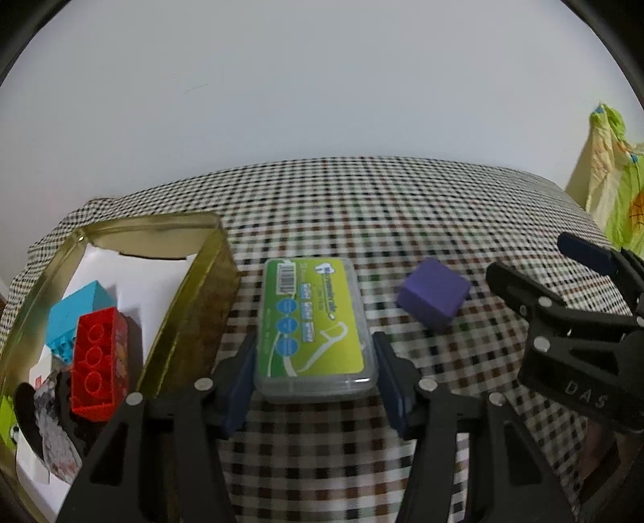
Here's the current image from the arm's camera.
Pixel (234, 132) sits 333 mm from the camera.
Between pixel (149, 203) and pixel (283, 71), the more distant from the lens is pixel (149, 203).
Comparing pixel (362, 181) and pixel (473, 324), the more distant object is pixel (362, 181).
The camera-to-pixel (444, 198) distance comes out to 296 mm.
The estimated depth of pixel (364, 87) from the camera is 289 mm.
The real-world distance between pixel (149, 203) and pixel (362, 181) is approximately 345 mm.
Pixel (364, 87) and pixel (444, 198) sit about 201 mm from each other.
